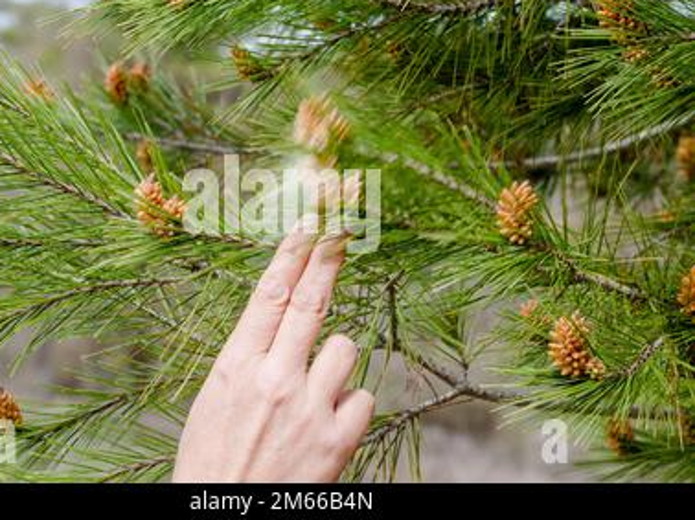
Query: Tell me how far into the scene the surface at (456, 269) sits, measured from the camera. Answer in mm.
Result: 731
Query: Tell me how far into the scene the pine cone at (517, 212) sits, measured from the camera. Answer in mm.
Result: 700
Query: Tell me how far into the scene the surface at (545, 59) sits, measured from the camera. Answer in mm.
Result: 1023
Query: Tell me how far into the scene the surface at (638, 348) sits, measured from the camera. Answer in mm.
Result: 798
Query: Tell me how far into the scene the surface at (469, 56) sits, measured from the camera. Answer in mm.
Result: 1035
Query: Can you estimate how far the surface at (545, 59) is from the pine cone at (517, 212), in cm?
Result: 35.1
